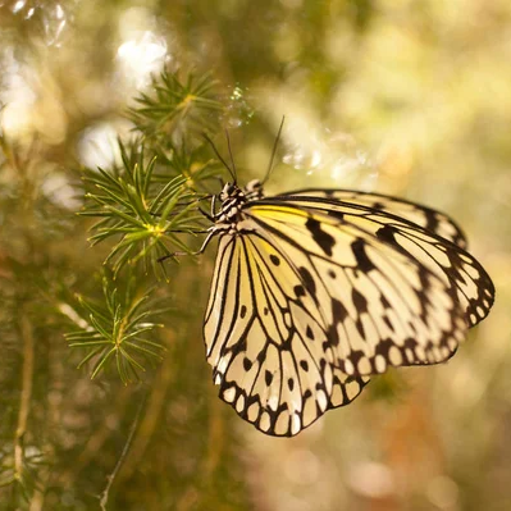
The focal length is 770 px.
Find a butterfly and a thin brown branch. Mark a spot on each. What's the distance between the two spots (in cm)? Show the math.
Butterfly: pixel (329, 297), depth: about 18.5 cm
Thin brown branch: pixel (24, 398), depth: about 18.7 cm
Offset across the image: about 7.8 cm
Depth offset = 18.7 - 18.5 = 0.2 cm
Total distance = sqrt(offset across the image^2 + depth offset^2) = sqrt(7.8^2 + 0.2^2) = 7.8 cm
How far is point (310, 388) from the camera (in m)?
0.174
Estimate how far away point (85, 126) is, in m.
0.248
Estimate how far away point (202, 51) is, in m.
0.228
